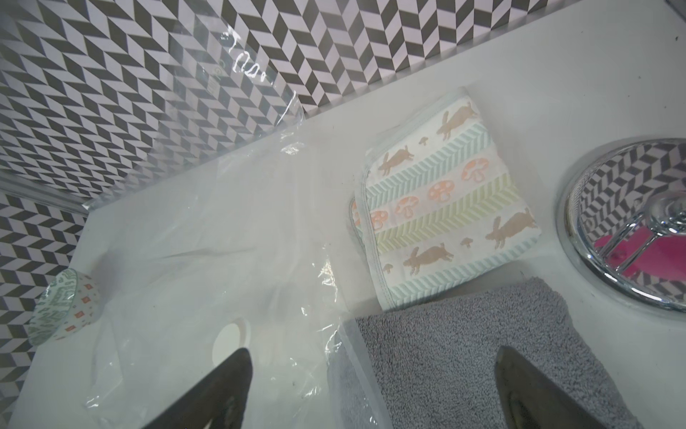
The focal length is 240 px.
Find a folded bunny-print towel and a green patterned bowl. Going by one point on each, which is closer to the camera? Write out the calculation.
Folded bunny-print towel: at (445, 208), depth ~ 25.1 cm
Green patterned bowl: at (63, 309), depth ~ 41.2 cm
Depths: 25.1 < 41.2
Closer: folded bunny-print towel
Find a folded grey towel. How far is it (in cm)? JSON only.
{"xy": [445, 353], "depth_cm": 19.6}
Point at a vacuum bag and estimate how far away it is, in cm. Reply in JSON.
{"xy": [204, 260], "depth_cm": 39.4}
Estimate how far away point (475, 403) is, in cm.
17.8
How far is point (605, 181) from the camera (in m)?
0.220
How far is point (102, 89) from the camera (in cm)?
37.4
